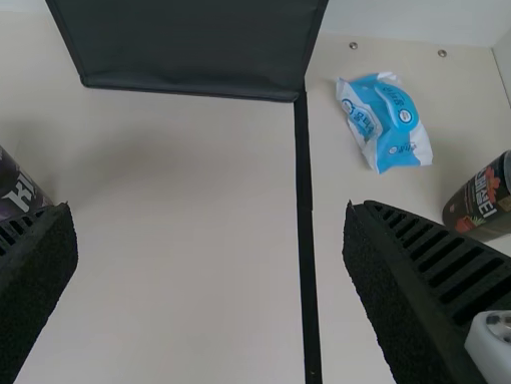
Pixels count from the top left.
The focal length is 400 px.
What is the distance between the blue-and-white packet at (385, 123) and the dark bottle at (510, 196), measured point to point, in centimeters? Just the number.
15.3
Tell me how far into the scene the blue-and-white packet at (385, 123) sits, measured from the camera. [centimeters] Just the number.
46.5
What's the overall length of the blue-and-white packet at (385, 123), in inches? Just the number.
5.1
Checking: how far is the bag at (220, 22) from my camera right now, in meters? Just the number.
0.428
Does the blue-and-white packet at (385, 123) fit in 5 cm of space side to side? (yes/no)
No.
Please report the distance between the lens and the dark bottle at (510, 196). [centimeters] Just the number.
36.9
